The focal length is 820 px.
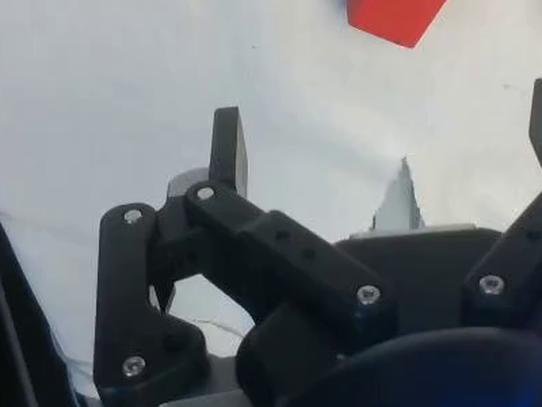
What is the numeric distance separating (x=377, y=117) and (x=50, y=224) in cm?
32.6

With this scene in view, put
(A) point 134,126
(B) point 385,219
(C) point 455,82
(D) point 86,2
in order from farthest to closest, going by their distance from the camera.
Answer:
(B) point 385,219, (A) point 134,126, (C) point 455,82, (D) point 86,2

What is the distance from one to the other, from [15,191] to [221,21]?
26.9 cm

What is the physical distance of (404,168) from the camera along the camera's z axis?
28.06 inches

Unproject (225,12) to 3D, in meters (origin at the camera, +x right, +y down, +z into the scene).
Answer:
(-0.033, -0.139, 0.606)

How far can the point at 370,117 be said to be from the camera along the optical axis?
0.67m

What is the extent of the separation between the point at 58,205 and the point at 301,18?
0.30 m

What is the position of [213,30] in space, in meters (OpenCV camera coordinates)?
(-0.043, -0.128, 0.617)

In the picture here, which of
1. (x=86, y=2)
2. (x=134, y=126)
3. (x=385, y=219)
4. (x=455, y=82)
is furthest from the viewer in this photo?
(x=385, y=219)

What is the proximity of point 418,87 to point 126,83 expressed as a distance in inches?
9.04

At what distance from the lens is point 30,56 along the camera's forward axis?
641 millimetres

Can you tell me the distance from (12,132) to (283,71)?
23.7 cm

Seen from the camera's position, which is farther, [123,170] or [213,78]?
[123,170]

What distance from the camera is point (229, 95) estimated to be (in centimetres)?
66.0

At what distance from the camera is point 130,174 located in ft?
2.39

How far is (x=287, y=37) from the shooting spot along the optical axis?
620 mm

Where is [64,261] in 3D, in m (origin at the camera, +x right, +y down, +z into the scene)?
(-0.204, 0.057, 0.819)

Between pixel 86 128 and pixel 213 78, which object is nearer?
pixel 213 78

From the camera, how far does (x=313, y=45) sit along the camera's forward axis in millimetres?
624

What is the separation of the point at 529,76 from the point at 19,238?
486 millimetres

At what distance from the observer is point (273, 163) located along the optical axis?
0.71 meters

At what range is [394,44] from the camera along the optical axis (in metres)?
0.62
